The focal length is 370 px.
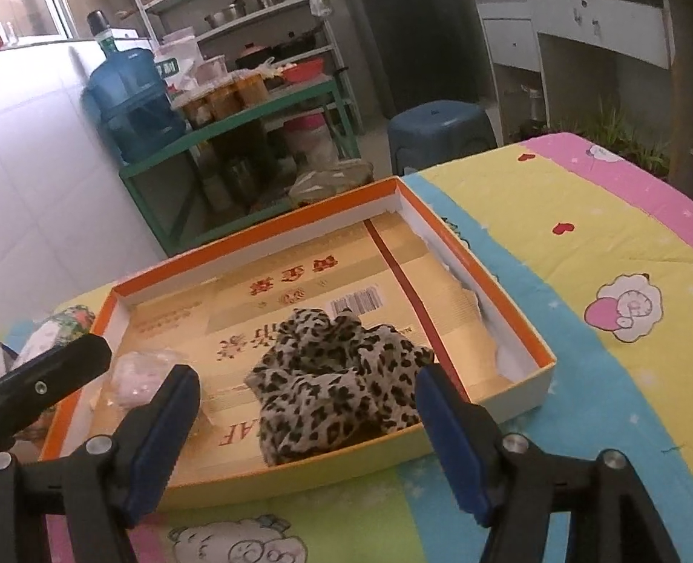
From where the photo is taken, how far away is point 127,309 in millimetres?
326

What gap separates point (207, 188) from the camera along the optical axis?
5.958ft

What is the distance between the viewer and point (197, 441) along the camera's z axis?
0.19 m

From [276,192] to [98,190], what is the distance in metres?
0.86

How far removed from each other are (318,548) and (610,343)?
181 mm

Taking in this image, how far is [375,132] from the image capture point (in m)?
2.16

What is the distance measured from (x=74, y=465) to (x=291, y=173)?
1.87 m

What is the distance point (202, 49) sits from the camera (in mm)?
1875

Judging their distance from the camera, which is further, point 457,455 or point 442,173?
point 442,173

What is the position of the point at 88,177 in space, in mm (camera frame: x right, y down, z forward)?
(-775, -314, 896)

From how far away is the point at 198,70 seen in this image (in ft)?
4.38

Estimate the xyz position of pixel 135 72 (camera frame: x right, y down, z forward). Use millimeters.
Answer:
(-693, -703, 953)

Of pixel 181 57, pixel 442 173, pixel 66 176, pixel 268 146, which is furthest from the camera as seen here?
pixel 268 146

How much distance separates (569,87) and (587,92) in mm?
85

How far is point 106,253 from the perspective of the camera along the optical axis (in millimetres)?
915

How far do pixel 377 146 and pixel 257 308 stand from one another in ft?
6.14

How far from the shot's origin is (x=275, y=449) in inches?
5.79

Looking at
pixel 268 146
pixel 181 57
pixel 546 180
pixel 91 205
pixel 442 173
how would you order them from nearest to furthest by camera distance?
pixel 546 180
pixel 442 173
pixel 91 205
pixel 181 57
pixel 268 146

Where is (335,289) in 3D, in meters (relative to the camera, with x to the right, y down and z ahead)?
(-0.008, 0.006, 0.266)

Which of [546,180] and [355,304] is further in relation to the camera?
[546,180]

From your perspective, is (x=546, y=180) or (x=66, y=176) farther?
(x=66, y=176)

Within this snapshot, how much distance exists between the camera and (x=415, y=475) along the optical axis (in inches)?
5.98

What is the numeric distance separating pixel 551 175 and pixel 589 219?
3.31 inches
